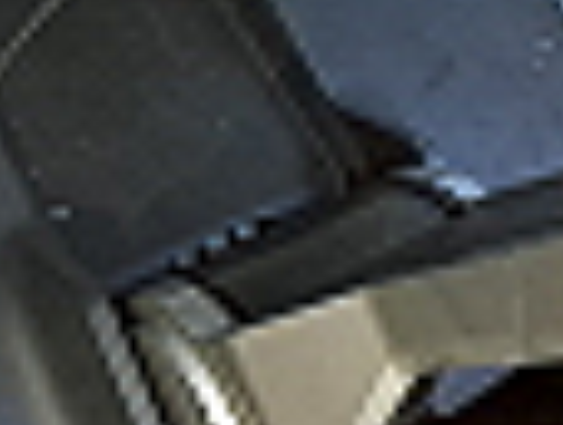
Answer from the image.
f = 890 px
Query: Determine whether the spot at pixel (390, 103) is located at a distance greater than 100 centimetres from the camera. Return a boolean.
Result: false
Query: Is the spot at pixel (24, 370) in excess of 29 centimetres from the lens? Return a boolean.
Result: true
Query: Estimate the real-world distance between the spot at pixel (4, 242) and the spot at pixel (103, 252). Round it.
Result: 6 centimetres
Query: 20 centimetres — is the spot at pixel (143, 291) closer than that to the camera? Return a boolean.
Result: false
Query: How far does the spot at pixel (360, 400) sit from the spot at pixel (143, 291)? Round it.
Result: 13 centimetres
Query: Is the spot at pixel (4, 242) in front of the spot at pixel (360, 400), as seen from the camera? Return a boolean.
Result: false
